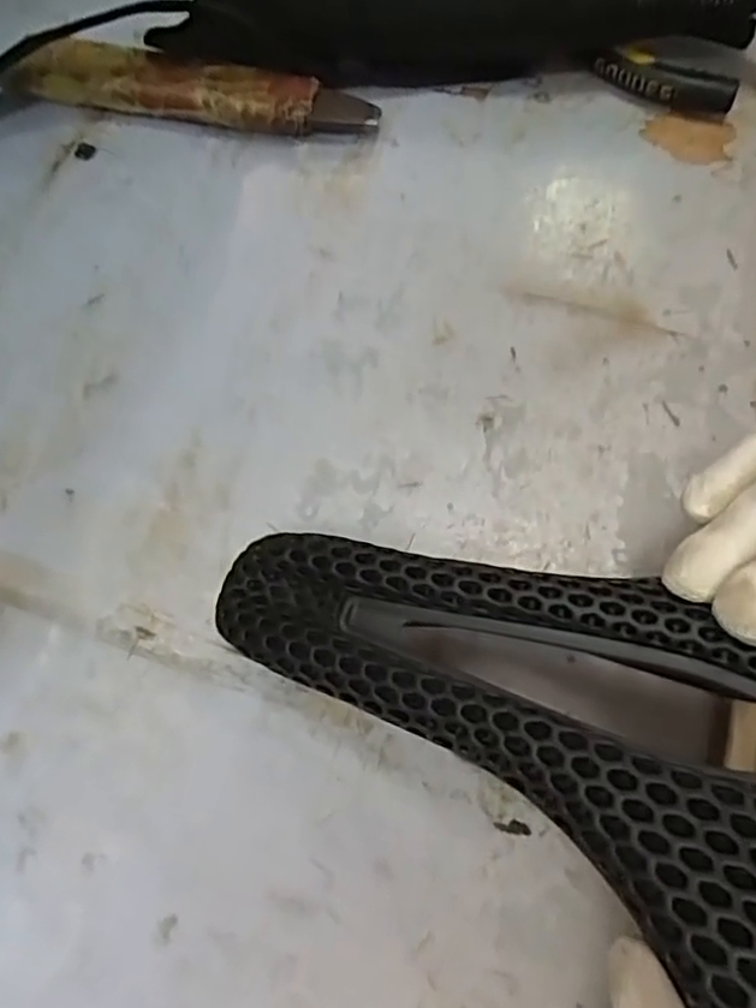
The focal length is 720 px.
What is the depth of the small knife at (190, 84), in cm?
35.2
